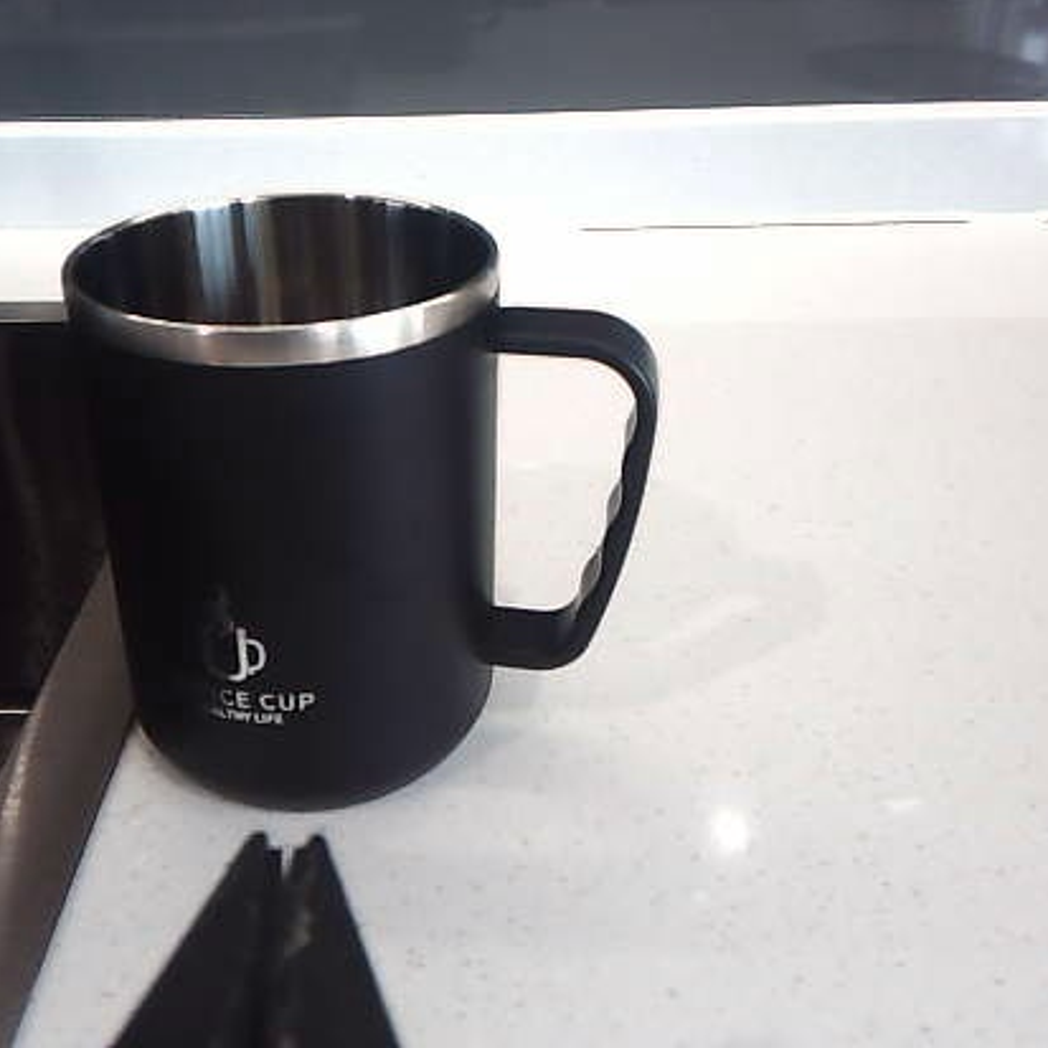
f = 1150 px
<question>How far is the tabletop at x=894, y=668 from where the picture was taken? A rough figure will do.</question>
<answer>28 centimetres</answer>
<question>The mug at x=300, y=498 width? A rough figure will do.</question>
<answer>11 centimetres</answer>
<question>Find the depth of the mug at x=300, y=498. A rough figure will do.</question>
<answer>20 centimetres</answer>
